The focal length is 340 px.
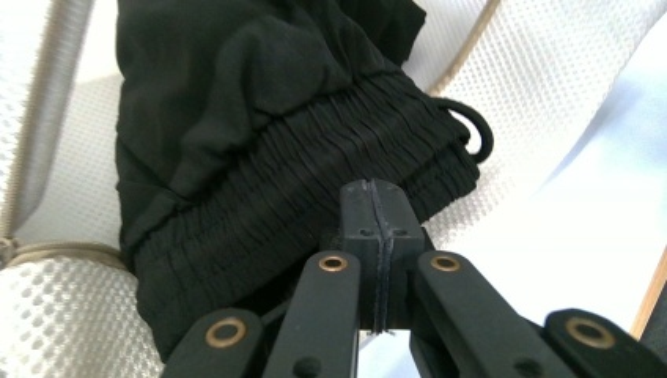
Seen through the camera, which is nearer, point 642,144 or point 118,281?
point 118,281

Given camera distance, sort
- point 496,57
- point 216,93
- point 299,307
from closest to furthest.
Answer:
1. point 299,307
2. point 216,93
3. point 496,57

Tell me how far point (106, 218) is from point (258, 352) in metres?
0.16

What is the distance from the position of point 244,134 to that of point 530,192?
0.496 ft

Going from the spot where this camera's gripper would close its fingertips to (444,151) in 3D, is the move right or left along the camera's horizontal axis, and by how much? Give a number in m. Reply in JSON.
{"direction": "right", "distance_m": 0.036}

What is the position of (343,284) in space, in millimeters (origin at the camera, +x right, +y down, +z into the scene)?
(2, 18, 64)

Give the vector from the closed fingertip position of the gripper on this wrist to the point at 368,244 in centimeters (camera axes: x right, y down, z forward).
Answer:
(-0.2, 0.5, -3.7)

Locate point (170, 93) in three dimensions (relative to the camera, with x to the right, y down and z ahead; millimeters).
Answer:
(-56, -32, 116)

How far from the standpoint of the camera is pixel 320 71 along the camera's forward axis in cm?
12.8

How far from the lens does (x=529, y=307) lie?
153mm

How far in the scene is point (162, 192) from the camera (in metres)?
0.11

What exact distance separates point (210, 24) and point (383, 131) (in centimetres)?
7.4

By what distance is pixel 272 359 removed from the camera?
0.05m

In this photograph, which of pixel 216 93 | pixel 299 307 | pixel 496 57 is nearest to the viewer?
pixel 299 307

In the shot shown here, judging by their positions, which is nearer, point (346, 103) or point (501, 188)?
point (346, 103)

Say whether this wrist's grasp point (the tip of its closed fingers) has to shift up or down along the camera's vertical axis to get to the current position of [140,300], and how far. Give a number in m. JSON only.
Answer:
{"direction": "down", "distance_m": 0.025}

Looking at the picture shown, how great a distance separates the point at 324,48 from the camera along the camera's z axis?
0.420 feet

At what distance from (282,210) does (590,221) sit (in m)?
0.16

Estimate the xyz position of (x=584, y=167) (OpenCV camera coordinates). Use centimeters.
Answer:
(13.9, -1.2, 18.8)

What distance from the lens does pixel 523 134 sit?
20.2 centimetres

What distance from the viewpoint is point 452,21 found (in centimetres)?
26.0

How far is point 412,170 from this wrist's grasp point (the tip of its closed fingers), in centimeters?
2.9

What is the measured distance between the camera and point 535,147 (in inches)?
7.77

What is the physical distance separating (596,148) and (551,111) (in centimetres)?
3.3

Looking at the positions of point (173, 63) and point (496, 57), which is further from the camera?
point (496, 57)

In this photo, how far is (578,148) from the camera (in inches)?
7.69

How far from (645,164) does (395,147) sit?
0.16 meters
